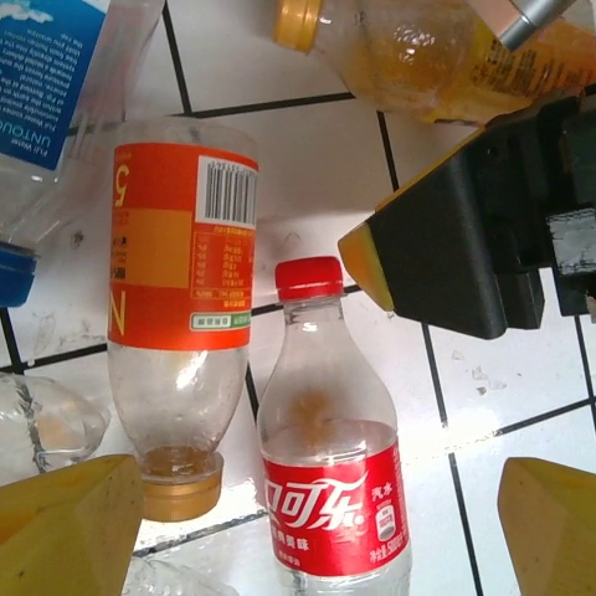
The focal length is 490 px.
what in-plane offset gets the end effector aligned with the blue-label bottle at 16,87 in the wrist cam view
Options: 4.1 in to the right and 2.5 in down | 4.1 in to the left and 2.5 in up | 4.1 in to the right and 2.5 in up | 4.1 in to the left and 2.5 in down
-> 4.1 in to the left and 2.5 in up
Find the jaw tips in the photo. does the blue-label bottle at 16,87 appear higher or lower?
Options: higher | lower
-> higher
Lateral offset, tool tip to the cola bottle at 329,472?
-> 0.2 in to the right
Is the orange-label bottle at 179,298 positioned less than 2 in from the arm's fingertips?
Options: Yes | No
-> No
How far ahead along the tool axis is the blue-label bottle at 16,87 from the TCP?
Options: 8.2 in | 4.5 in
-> 4.5 in
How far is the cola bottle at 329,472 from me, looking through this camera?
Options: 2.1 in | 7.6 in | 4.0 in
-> 7.6 in
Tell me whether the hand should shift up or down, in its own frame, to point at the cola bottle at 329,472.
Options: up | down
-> down
